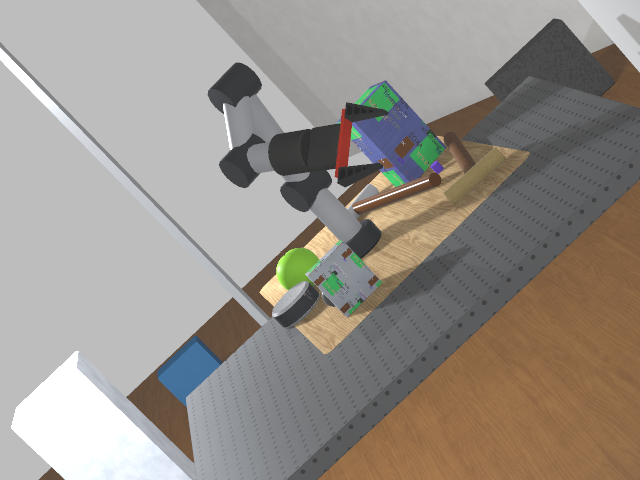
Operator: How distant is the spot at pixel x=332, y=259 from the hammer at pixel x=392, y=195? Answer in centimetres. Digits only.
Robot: 35
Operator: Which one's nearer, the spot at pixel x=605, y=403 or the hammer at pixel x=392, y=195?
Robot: hammer at pixel x=392, y=195
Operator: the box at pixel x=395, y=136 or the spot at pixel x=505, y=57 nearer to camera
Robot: box at pixel x=395, y=136
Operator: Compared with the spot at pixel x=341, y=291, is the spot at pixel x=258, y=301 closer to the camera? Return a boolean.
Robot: false
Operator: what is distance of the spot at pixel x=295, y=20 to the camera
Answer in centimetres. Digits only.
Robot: 704
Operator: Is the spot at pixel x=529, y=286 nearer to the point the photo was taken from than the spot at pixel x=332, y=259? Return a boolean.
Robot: false
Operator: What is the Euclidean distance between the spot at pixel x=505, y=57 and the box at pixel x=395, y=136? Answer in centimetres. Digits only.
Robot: 363
